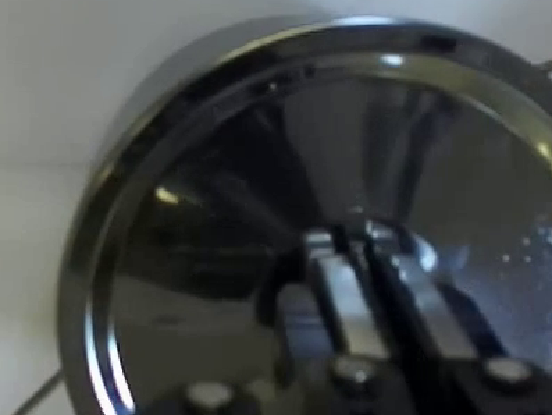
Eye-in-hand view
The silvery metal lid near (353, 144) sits 18.5 cm from the camera.
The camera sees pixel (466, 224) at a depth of 19.0 cm.
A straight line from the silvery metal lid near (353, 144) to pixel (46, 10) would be 8.0 cm long.
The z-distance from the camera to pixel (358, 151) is 18.5 cm.
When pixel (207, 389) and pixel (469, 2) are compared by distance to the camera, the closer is pixel (207, 389).
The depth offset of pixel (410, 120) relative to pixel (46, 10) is -3.6 cm.
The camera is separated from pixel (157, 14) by 22.5 cm.
